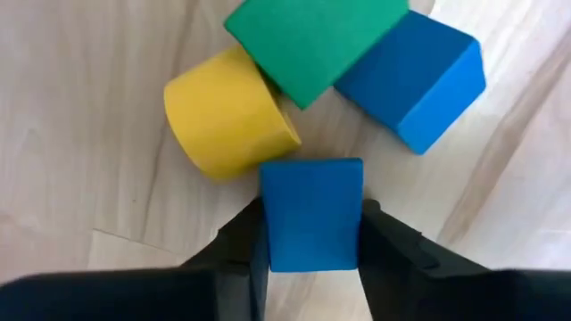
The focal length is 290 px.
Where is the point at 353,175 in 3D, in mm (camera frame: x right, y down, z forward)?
(20, 4, 85)

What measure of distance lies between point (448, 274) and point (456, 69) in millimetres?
50

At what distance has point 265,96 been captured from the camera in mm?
79

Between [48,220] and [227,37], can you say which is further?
[48,220]

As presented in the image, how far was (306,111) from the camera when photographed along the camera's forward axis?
0.10 m

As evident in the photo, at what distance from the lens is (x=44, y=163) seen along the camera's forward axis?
0.11m

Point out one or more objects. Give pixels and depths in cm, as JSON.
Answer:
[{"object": "small blue block", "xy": [311, 212], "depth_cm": 8.9}, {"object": "green block", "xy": [311, 37], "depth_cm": 7.1}, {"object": "yellow block", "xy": [228, 113], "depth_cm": 7.9}]

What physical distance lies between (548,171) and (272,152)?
0.319 feet

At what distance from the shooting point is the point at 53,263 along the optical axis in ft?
0.39

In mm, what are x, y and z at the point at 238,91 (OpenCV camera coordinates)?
(-13, -19, 79)

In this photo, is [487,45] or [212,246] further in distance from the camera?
[487,45]

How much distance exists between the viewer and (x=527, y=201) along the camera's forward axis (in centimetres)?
10.4

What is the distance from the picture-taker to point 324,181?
86 mm

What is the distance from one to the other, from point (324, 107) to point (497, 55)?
2.21 inches

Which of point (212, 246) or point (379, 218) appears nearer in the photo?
point (212, 246)

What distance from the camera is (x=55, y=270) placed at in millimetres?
120

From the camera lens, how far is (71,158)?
10.4cm

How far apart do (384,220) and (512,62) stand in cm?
6.5
